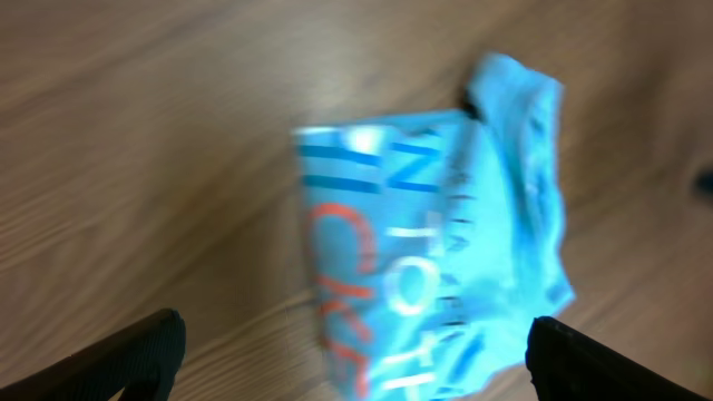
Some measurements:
What is the depth value of the spot at pixel (379, 187)?
=> 24.2 centimeters
Between the spot at pixel (471, 121) and the spot at pixel (379, 187), how far is it?
=> 8.6 centimeters
How far is the spot at pixel (397, 50) located from the spot at pixel (421, 76)?
=> 2.6 centimeters
How far from the spot at pixel (109, 162) is the spot at pixel (290, 230)?
=> 13.1 centimeters
